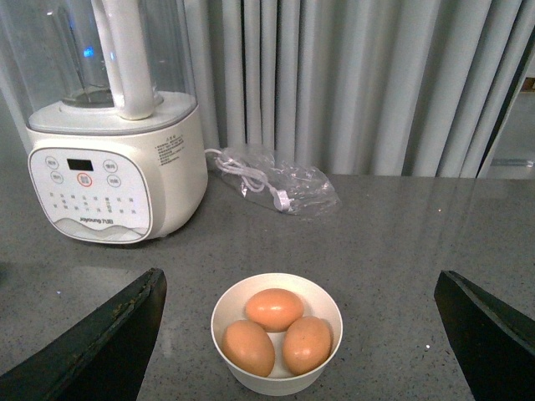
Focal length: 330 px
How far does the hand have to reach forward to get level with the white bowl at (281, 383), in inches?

3.1

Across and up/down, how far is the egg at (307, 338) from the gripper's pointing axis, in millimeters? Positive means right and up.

(25, -172)

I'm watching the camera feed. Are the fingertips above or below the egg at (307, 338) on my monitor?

above

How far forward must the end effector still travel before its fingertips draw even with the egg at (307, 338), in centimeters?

11.3

